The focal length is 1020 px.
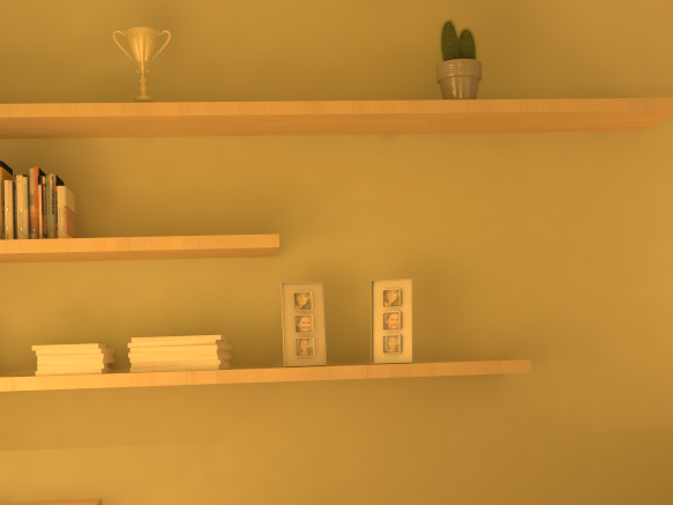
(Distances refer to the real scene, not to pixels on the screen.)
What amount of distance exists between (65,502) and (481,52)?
201cm

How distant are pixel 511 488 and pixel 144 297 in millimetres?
1362

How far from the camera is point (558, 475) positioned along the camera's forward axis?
133 inches

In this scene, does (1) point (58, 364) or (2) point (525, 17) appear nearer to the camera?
(1) point (58, 364)

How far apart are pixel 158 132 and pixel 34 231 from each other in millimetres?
513

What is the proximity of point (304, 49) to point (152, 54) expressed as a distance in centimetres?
50

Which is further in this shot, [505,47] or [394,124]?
[505,47]

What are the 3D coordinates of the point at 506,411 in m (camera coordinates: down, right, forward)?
(0.53, 0.57, 3.39)

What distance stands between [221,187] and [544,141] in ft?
3.61

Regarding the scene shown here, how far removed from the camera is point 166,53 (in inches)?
133

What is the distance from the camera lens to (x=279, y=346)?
3.33 m

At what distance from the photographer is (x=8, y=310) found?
3.26 metres

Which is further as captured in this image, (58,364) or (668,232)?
(668,232)

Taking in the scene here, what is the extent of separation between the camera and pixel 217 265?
3340 millimetres

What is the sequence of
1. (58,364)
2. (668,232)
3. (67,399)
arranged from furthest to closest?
(668,232), (67,399), (58,364)

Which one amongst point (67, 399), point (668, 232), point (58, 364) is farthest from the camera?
point (668, 232)

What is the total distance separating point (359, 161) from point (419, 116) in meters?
0.32

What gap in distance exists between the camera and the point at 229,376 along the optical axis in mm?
3012

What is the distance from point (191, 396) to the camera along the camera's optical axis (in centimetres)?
329

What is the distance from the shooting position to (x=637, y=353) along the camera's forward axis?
3458 mm

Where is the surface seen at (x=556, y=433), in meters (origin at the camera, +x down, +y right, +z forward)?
(0.61, 0.74, 3.40)

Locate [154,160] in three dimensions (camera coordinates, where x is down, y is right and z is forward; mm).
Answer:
(-300, -595, 3353)

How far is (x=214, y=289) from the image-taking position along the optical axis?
10.9ft
